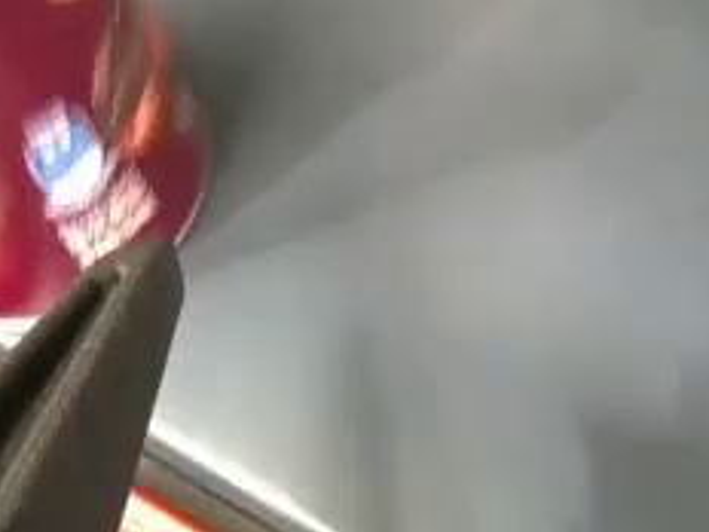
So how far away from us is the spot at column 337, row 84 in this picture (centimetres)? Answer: 23.3 centimeters or so.
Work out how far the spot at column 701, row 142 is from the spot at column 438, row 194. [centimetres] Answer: Looks like 6.1 centimeters.
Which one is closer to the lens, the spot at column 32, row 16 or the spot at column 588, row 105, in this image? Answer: The spot at column 32, row 16 sits closer.
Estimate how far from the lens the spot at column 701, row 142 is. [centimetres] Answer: It's roughly 22.0 centimeters from the lens.
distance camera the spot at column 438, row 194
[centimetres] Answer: 21.7 centimeters, roughly.
